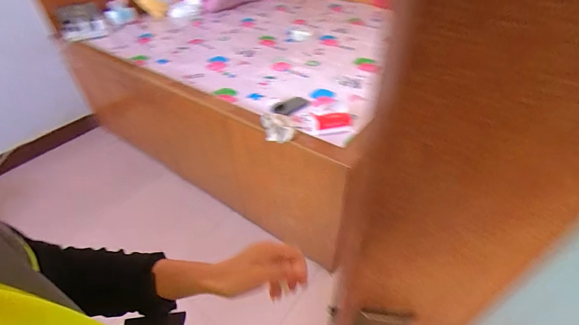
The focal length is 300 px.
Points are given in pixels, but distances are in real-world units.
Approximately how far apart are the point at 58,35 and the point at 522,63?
2.42 m

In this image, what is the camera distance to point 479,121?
125mm

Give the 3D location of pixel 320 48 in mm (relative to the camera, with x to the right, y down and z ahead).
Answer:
(161, -594, 1534)

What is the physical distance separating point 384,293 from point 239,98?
1.05 metres

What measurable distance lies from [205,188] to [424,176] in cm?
164.3

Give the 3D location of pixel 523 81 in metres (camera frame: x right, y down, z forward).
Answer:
(0.089, -0.031, 0.112)

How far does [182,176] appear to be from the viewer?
178.7 centimetres

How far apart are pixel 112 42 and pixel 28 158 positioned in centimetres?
100.0

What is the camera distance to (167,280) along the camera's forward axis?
35.5cm

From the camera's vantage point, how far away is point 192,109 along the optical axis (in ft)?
4.25

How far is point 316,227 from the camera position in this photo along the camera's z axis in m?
1.35

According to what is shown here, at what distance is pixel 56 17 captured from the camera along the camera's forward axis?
194.0 cm

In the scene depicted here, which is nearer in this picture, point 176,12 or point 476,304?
point 476,304

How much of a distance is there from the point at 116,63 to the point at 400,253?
1.80 m

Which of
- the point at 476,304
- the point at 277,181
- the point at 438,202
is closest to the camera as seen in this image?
the point at 438,202

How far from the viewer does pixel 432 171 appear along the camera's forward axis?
145 millimetres

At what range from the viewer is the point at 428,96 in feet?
0.39

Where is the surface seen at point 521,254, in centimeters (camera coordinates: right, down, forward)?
(14.4, 5.7, 18.3)

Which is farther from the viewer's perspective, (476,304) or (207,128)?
(207,128)

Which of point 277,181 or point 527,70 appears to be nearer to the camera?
point 527,70

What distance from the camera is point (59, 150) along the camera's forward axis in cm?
217.1

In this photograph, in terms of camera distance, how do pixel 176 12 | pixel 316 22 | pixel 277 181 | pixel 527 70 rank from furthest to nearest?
1. pixel 176 12
2. pixel 316 22
3. pixel 277 181
4. pixel 527 70

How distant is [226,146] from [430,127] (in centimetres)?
125.7
